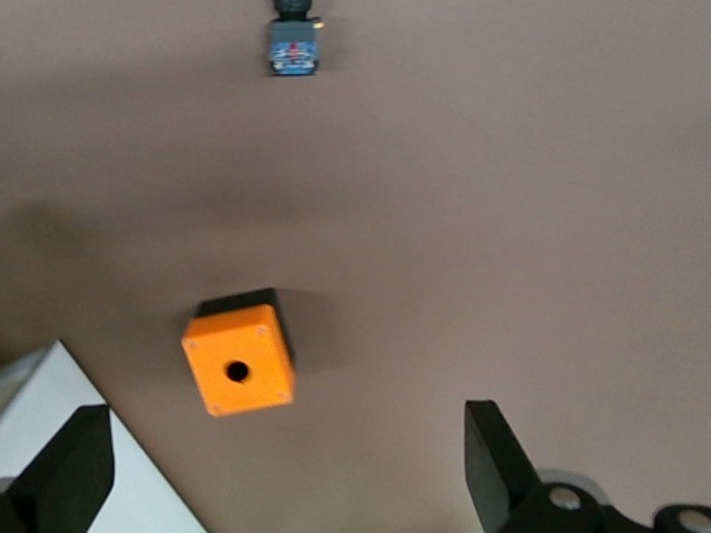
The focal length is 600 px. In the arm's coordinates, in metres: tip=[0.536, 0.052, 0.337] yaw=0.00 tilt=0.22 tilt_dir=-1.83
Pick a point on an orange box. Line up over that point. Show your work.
Orange box: at (237, 351)
Spot straight below the gripper: (333, 131)
Error right in the image ≈ -0.078 m
Error up in the image ≈ -0.168 m
Image right, in the arm's axes = (cos(yaw), sin(yaw)) = (cos(0.00), sin(0.00)) = (1.000, 0.000)
Image up, in the arm's axes = (-sin(yaw), cos(yaw)) = (0.000, 1.000)
Move = error right × image right + error up × image up = -0.078 × (1.000, 0.000) + (-0.168) × (0.000, 1.000) = (-0.078, -0.168) m
Target = tip + move = (0.536, 0.052) + (-0.078, -0.168) = (0.458, -0.116) m
Distance to move = √((-0.078)² + (-0.168)²) = 0.185 m
Already lined up (within 0.02 m)? 0.185 ≥ 0.02, so no
